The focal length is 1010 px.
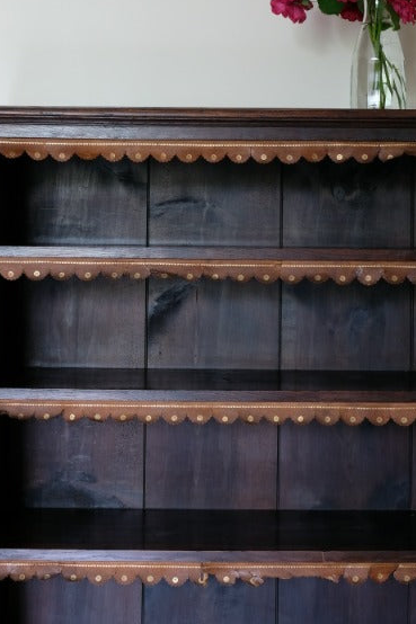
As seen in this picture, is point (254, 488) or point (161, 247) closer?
point (161, 247)

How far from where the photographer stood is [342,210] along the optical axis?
2.26 m

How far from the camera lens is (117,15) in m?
2.32

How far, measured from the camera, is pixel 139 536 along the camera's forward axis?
212 cm

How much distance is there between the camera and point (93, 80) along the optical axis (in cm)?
234

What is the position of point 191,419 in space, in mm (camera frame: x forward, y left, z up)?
(1989, 31, -202)

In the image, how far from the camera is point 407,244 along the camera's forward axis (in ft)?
7.39

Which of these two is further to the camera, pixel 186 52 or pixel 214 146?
pixel 186 52

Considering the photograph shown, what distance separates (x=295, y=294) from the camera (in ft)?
7.46

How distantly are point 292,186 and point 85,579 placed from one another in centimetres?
93

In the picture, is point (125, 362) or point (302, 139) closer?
point (302, 139)

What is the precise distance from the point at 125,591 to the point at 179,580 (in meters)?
0.35

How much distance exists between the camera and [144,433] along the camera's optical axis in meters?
2.32

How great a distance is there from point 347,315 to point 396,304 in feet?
0.37

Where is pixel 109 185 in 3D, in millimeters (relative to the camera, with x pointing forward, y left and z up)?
(2272, 219, 284)

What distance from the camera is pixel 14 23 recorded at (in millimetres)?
2339

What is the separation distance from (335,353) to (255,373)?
0.19 metres

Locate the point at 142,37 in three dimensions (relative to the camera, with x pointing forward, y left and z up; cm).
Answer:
(232, 15, 64)

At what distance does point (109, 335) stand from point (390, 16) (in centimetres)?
93

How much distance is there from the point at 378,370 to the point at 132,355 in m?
0.55

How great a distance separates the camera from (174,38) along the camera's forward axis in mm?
2318
